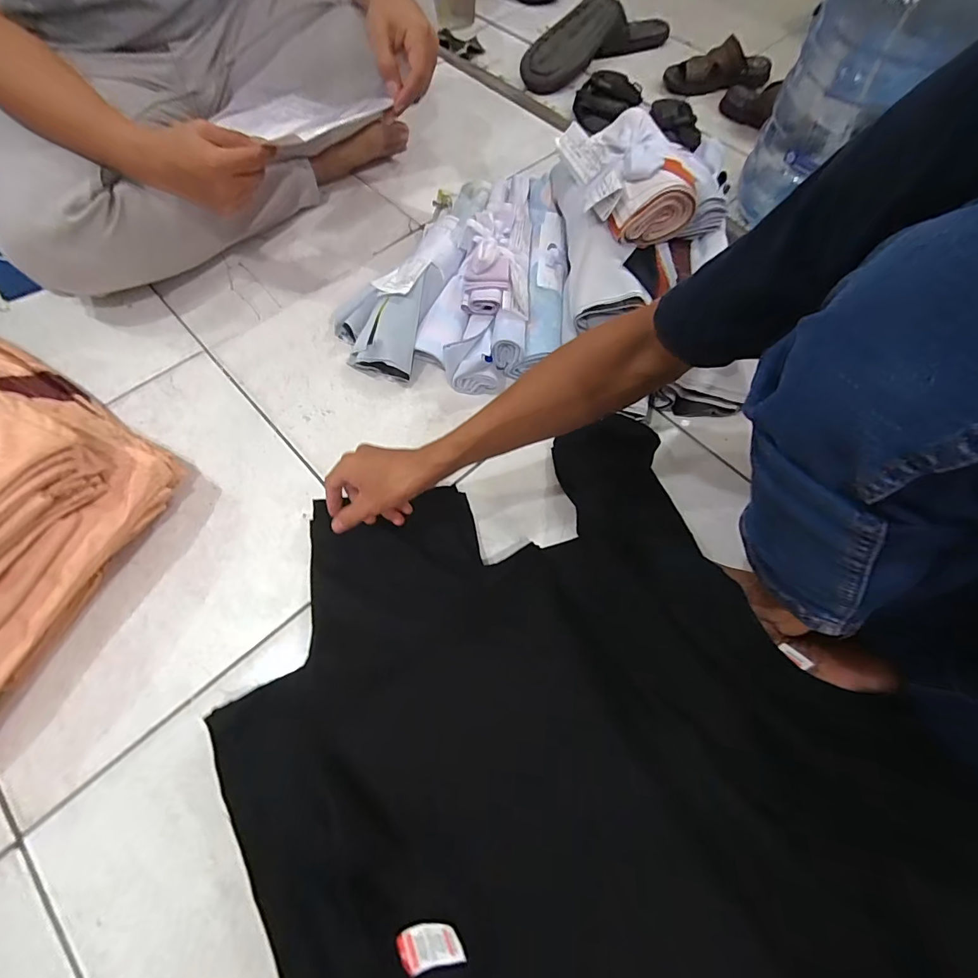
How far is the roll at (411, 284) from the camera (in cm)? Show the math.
Opposite edges: (464, 184), (377, 373)
Physical size ≈ 31.0 cm
Apparent size = √((464 − 377)² + (373 − 184)²) = 208 px
Focal length ≈ 450 px
Depth = focal length × physical size ÷ apparent size = 450 × 31.0 ÷ 208 = 67.1 cm
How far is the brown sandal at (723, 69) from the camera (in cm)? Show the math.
Opposite edges: (662, 76), (770, 61)
Physical size ≈ 26.6 cm
Apparent size = √((770 − 662)² + (76 − 61)²) = 109 px
Depth = focal length × physical size ÷ apparent size = 450 × 26.6 ÷ 109 = 109.8 cm
